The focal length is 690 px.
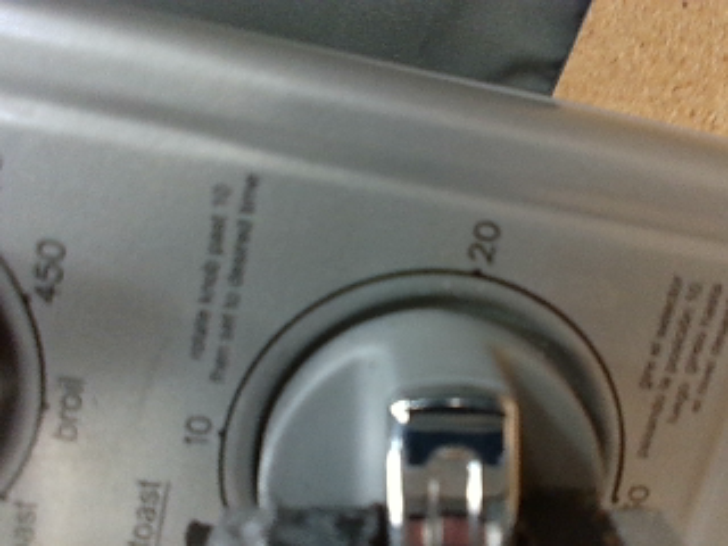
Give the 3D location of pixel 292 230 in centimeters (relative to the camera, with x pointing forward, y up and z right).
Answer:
(6.7, 0.4, -0.8)

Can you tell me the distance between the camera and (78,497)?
2.83 inches

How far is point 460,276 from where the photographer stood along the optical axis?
2.73 inches

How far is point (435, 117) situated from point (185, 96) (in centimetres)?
2.3

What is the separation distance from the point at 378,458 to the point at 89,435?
29 millimetres

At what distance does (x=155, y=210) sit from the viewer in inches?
2.57

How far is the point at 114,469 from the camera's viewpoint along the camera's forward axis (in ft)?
0.235

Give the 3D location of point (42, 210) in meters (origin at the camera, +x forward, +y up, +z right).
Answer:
(0.065, 0.006, -0.031)

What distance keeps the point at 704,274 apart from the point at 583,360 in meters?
0.015

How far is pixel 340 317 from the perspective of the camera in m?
0.070

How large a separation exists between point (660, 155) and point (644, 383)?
0.024 m

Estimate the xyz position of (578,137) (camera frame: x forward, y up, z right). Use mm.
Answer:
(69, 13, 20)

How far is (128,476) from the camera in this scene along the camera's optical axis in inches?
2.83

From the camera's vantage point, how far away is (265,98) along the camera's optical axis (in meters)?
0.064

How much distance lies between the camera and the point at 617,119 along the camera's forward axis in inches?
2.86

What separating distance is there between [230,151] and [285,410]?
0.085ft

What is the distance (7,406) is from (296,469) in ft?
0.095

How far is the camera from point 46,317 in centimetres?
6.7
